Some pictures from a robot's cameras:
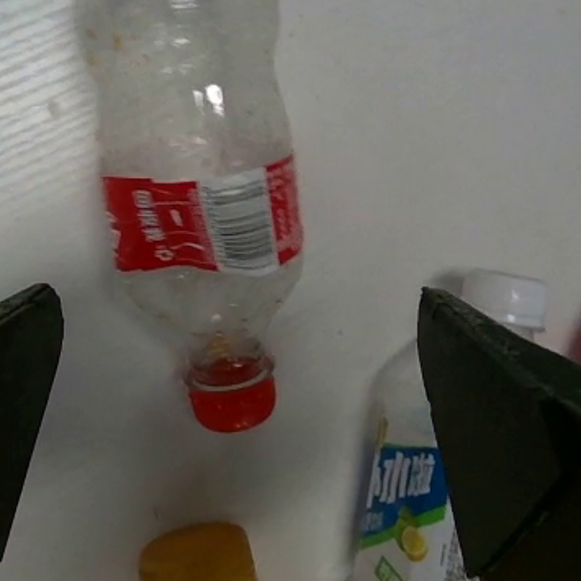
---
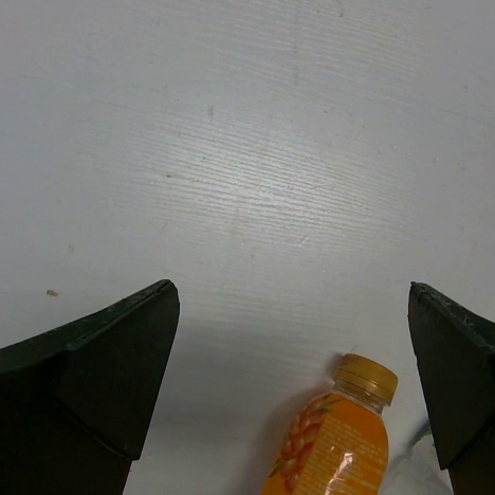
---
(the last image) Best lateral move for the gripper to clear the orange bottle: left.
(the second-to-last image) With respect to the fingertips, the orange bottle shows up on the left side of the frame.
